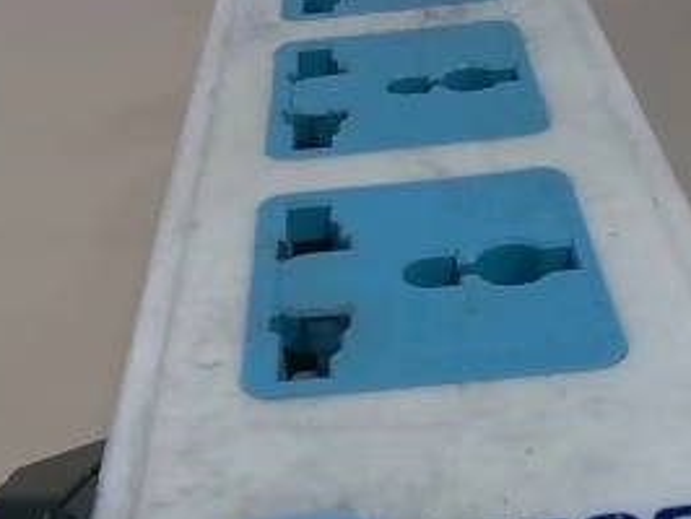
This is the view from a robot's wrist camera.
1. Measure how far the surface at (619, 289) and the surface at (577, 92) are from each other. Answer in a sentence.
The straight-line distance between the surface at (619, 289) and the surface at (577, 92) is 3.9 centimetres.
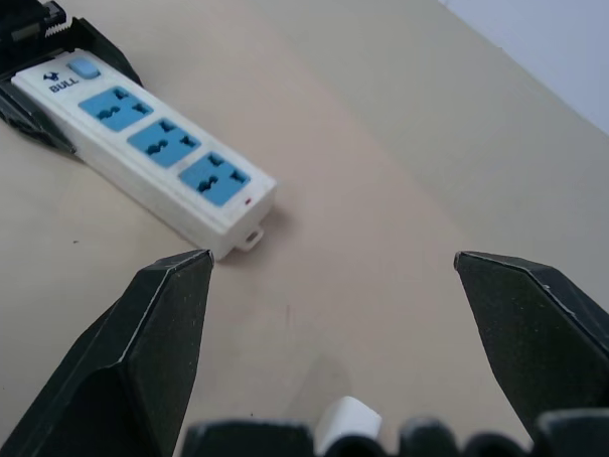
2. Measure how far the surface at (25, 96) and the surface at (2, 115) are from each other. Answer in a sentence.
The straight-line distance between the surface at (25, 96) and the surface at (2, 115) is 2.6 centimetres.
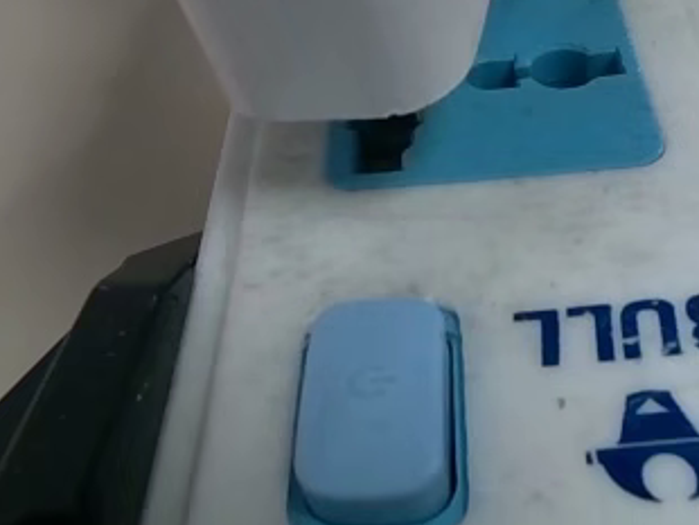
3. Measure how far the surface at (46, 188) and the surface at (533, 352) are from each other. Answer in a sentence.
The straight-line distance between the surface at (46, 188) and the surface at (533, 352) is 9.6 centimetres.
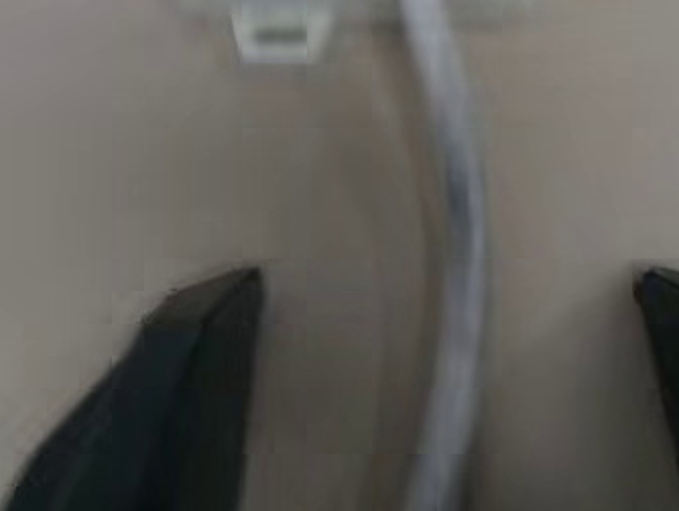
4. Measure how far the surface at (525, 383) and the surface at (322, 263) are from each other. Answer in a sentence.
The straight-line distance between the surface at (525, 383) and the surface at (322, 263) is 3.2 centimetres.
